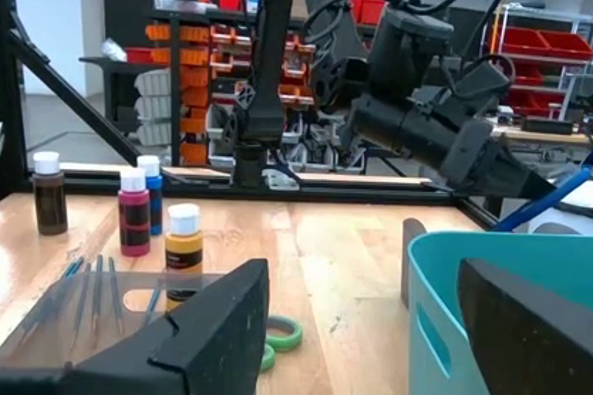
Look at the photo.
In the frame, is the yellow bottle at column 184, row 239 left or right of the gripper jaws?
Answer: Left
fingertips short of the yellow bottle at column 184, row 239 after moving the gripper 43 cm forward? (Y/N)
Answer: N
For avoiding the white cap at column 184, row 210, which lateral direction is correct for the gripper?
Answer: Right
